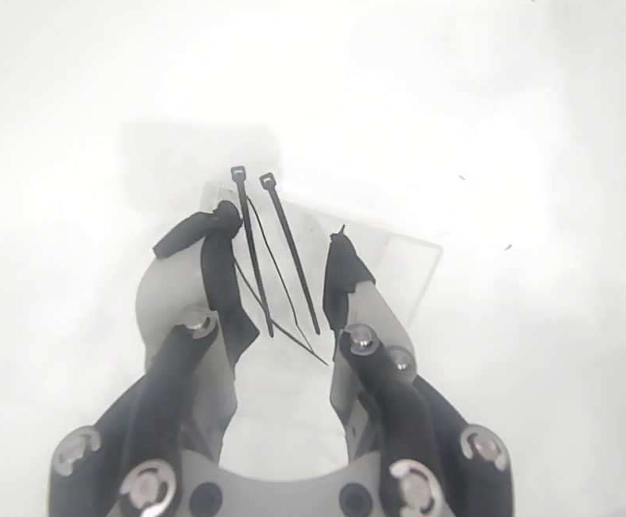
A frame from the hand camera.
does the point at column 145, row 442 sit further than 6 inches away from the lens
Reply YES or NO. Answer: NO
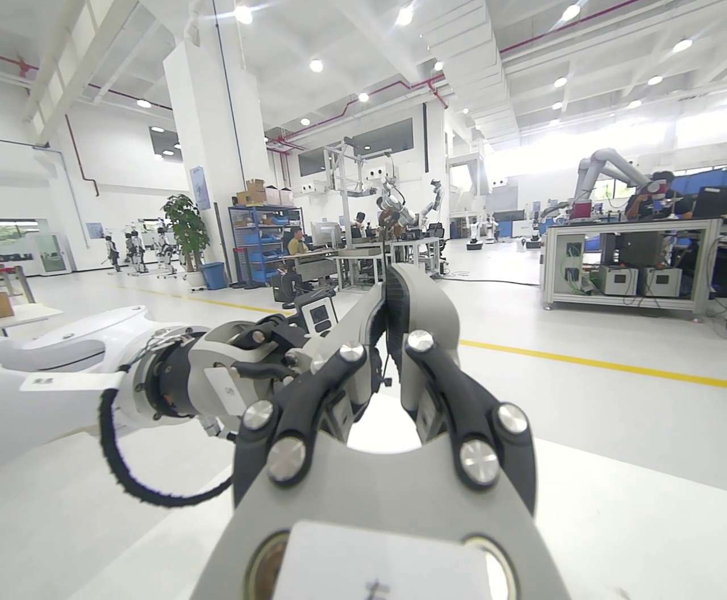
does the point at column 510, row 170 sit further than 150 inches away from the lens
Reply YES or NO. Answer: YES
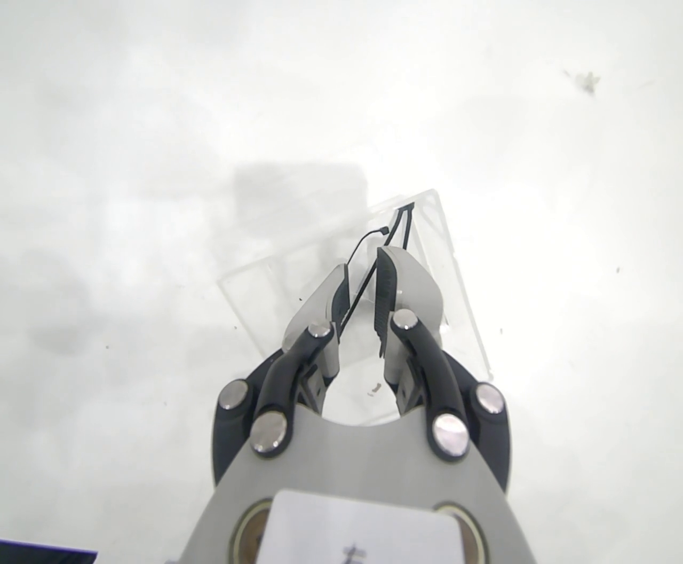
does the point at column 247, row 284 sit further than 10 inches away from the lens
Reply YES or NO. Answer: NO
